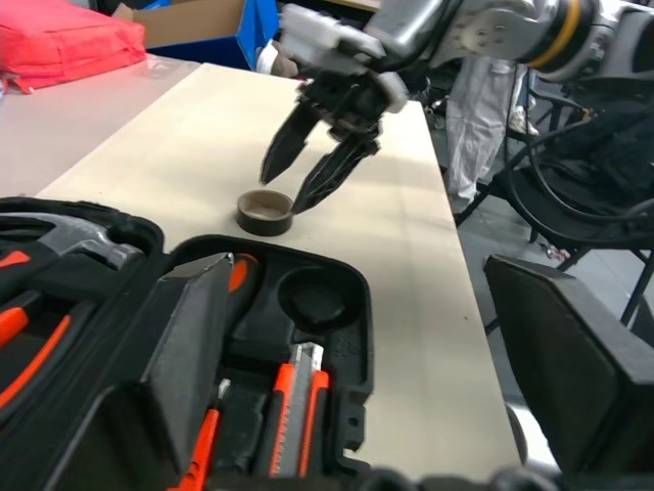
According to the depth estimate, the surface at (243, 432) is nineteen centimetres from the camera.
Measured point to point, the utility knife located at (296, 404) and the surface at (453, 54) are twenty-five centimetres apart.
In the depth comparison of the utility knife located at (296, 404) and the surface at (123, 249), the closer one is the utility knife located at (296, 404).
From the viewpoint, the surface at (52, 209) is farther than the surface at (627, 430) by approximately twenty-two centimetres.
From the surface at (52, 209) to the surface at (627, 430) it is thirty-three centimetres.
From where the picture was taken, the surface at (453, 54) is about twenty-eight centimetres away.
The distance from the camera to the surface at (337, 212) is thirty-eight centimetres.
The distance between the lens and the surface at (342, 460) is eighteen centimetres.
